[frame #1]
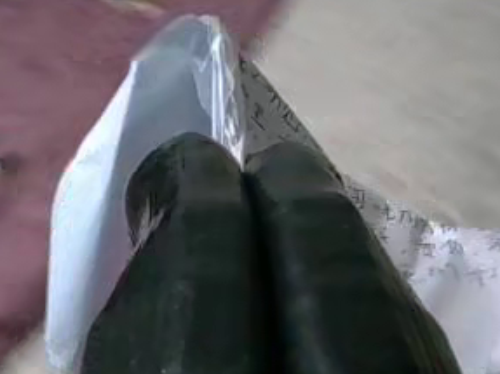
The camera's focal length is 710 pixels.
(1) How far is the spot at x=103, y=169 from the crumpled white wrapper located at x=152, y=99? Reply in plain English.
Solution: approx 0.014 metres
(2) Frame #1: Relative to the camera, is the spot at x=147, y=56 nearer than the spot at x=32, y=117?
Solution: Yep.
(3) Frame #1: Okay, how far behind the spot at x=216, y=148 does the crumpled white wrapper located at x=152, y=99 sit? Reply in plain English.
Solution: 0.024 metres more distance.
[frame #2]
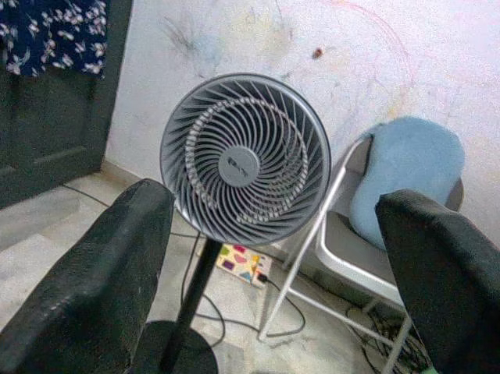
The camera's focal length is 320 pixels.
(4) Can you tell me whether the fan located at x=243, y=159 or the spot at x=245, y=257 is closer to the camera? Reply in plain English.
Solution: The fan located at x=243, y=159, by the look of it.
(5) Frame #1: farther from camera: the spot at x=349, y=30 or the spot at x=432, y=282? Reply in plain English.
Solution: The spot at x=349, y=30 is further.
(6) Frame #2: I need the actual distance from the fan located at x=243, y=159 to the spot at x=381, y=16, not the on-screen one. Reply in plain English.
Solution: Close to 0.825 metres.
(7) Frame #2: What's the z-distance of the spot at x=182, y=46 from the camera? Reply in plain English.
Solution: Maybe 1.175 metres.
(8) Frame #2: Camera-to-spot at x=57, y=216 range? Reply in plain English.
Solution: Close to 1.107 metres.
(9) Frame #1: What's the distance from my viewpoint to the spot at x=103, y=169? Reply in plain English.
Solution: That's 0.118 metres.
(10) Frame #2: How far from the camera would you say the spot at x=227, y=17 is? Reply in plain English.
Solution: I'd estimate 1.104 metres.
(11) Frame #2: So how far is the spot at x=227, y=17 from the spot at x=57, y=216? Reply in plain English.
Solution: It's about 0.909 metres.
